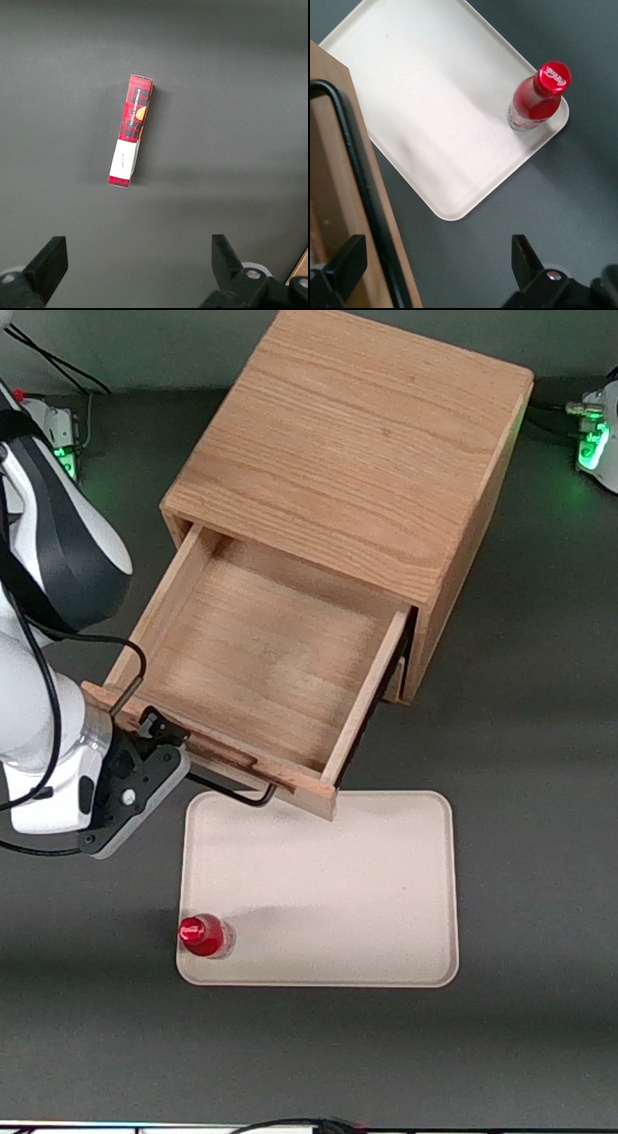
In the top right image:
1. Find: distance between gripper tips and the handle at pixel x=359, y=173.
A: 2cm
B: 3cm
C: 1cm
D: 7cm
D: 7cm
